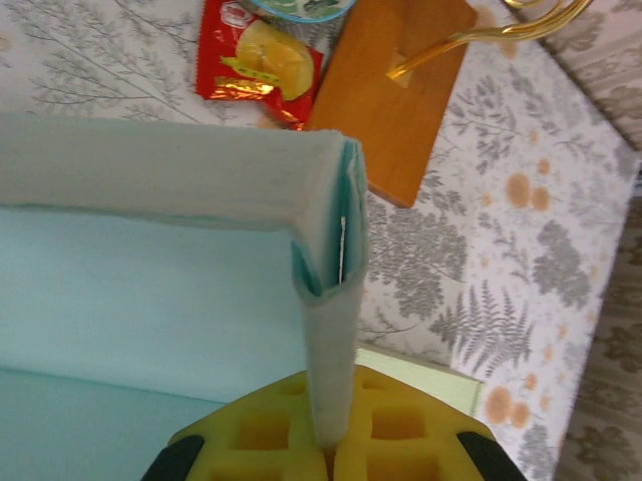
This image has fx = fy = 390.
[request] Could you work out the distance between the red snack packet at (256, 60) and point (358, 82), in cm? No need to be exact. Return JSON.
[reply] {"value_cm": 9}
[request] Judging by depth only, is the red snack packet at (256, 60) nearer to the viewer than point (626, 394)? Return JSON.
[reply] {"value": true}
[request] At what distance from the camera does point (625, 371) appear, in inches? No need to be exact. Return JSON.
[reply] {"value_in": 20}
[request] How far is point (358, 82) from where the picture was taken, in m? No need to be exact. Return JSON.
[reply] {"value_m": 0.32}
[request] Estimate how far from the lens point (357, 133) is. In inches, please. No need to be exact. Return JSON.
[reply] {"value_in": 13}
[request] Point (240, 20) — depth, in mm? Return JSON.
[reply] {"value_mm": 273}
